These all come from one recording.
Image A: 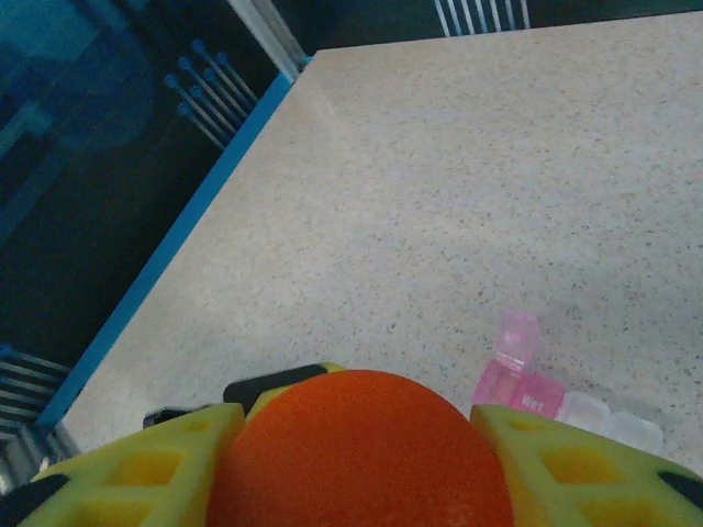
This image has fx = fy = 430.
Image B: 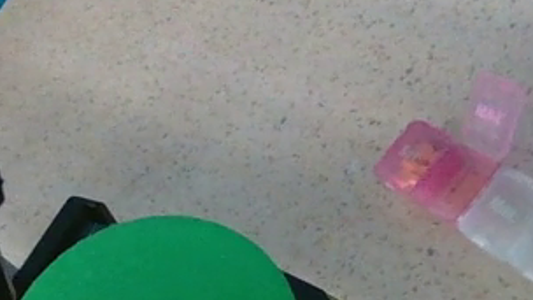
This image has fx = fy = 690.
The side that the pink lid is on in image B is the right.
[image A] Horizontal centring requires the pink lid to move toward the left.
